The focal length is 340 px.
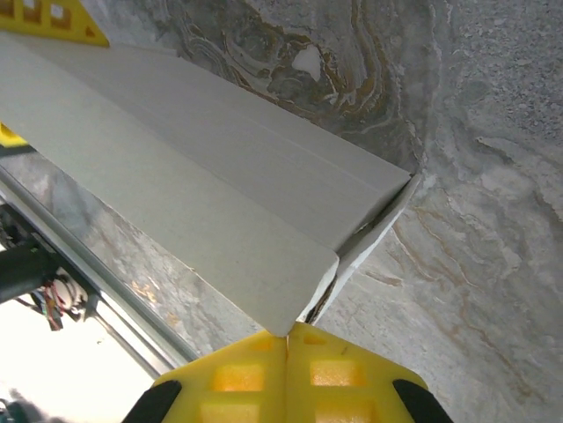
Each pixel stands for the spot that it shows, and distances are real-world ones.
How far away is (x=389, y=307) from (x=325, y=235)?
0.16 m

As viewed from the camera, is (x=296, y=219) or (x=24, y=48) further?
(x=24, y=48)

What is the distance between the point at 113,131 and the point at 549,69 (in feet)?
0.64

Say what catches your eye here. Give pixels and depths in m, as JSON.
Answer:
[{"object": "box", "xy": [203, 176], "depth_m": 0.108}]

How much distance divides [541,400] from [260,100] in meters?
0.24

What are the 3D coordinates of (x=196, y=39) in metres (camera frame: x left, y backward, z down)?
(0.064, -0.253, -0.128)

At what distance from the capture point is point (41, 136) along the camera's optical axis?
0.388 feet

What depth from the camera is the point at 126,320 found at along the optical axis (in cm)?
40.4

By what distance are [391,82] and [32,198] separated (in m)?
0.46

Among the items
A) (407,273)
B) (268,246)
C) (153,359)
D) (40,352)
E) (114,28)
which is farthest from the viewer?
(40,352)

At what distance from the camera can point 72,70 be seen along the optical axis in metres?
0.14

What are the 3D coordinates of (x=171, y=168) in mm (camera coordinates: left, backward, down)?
(36, -110, -14)

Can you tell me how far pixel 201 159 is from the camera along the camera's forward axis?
4.47 inches

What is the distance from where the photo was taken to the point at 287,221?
10.0 cm

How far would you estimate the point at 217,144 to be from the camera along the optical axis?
129mm

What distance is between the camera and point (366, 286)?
237 millimetres

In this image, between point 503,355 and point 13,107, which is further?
point 503,355

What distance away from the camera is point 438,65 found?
7.20 inches
